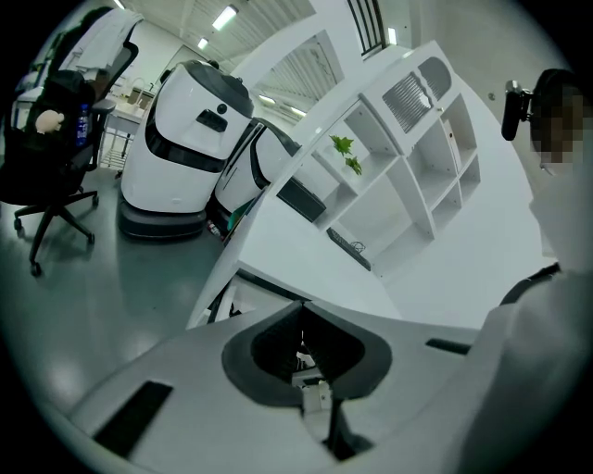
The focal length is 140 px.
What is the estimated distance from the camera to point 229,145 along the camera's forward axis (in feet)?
2.277

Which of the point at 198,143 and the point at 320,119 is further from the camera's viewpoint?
the point at 320,119

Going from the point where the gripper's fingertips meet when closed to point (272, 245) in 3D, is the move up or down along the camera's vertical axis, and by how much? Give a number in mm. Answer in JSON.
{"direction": "up", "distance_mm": 31}

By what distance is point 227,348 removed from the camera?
4.7cm

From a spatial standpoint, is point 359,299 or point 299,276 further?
point 359,299

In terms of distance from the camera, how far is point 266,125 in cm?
95.4

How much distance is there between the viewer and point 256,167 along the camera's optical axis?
1033mm

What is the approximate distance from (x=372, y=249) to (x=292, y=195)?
85.0 cm

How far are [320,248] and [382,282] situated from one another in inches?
29.97

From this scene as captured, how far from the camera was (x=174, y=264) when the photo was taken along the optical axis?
72.8 cm

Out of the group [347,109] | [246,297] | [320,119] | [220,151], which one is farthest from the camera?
[320,119]

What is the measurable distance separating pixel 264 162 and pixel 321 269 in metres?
0.993

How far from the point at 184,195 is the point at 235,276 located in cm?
74.4

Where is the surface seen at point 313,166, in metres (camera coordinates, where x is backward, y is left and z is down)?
(-1.249, -0.149, -0.664)

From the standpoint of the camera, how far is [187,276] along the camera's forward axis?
2.464 feet

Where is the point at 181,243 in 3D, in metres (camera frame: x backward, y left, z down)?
(-0.849, 0.856, 0.063)

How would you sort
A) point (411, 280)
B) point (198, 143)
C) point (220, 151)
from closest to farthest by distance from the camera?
point (198, 143) → point (220, 151) → point (411, 280)

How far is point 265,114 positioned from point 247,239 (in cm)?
646.5

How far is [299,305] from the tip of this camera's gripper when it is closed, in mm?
15

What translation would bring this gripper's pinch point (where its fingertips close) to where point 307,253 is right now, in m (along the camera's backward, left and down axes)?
(-0.282, -0.018, -0.003)

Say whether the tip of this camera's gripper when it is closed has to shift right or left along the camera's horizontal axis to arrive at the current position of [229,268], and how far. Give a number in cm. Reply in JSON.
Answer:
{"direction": "left", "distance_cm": 13.4}

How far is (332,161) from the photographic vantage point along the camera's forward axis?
0.477 m

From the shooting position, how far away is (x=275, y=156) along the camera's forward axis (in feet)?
3.327

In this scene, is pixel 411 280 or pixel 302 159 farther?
pixel 411 280

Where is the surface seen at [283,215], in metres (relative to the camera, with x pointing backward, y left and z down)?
(-0.460, 0.050, -0.068)

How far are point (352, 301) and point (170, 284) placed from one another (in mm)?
963

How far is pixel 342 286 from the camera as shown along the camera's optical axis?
1.328ft
